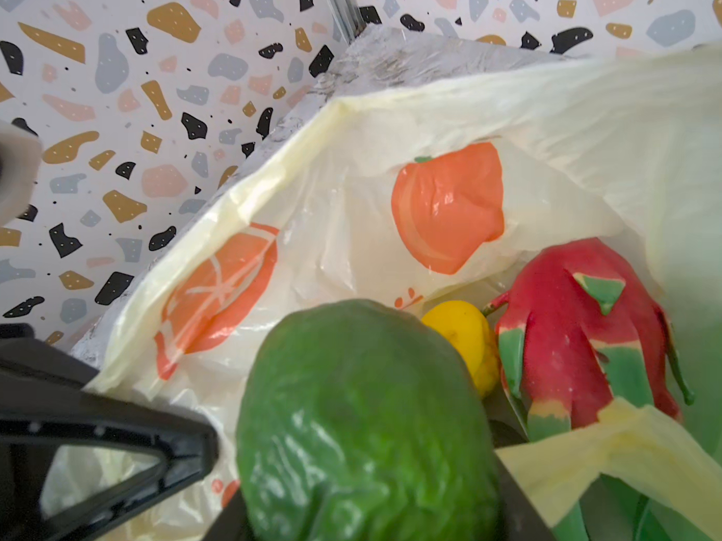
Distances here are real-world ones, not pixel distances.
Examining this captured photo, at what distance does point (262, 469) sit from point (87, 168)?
0.570m

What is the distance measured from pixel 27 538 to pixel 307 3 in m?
0.671

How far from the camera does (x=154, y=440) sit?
114 millimetres

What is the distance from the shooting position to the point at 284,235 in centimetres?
11.7

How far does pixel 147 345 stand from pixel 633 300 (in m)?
0.225

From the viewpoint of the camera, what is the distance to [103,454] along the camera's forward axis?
0.379 feet

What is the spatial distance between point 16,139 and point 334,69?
538mm

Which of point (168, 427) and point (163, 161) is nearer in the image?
point (168, 427)

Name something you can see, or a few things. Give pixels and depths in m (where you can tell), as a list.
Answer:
- dark green avocado (361, 436)
- yellow lemon (465, 332): 0.242 m
- pink-red dragon fruit (574, 338): 0.184 m
- bag (374, 166)

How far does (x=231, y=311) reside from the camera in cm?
12.1

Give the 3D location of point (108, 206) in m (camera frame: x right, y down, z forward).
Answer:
(-0.360, -0.088, 0.521)

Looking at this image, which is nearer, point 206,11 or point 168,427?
point 168,427

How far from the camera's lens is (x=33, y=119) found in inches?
17.06

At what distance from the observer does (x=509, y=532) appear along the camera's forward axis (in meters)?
0.060

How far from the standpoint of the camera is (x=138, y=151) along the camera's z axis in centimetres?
51.5

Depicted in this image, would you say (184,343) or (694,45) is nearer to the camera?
(184,343)

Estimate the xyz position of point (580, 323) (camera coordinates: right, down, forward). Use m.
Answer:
(0.119, 0.027, 0.183)

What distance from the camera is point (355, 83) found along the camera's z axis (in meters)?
0.529
